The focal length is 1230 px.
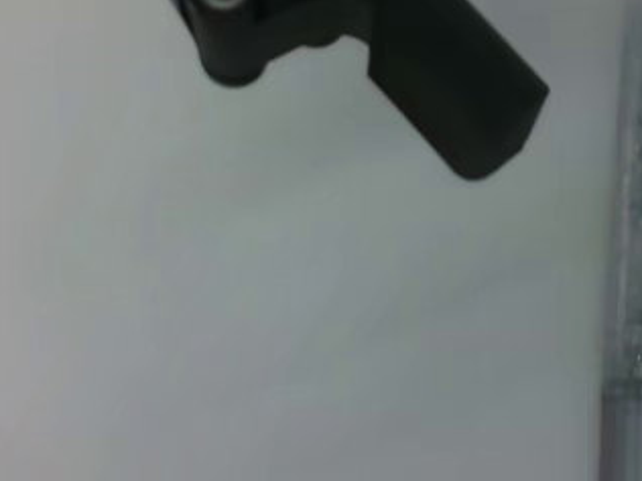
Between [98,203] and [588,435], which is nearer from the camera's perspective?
[588,435]

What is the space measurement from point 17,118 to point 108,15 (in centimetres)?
3.1

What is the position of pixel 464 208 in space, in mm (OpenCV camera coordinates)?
(29, -7, 251)

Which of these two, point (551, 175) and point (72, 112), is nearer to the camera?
point (551, 175)

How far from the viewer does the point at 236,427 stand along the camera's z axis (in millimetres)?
246

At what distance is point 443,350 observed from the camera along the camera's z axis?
0.794 feet

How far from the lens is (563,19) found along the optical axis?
0.260 m

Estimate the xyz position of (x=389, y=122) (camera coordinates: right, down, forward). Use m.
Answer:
(0.014, -0.025, 0.261)

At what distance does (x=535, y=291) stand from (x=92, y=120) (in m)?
0.106

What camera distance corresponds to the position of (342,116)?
0.264m

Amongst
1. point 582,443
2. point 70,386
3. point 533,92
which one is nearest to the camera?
point 533,92

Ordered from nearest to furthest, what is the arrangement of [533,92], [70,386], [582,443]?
[533,92], [582,443], [70,386]

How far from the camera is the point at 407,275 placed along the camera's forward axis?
24.9 cm

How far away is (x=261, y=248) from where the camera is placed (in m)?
0.258

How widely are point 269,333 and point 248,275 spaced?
1.4 centimetres

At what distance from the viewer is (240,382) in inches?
9.81

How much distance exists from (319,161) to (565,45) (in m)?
0.058

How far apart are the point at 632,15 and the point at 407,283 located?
75 mm

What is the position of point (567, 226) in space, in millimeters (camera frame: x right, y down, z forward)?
(50, -3, 245)

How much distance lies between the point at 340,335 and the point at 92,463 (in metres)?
0.054

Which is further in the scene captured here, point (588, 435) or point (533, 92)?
point (588, 435)

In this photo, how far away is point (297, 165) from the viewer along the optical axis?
0.262 m

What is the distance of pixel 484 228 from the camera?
249 mm
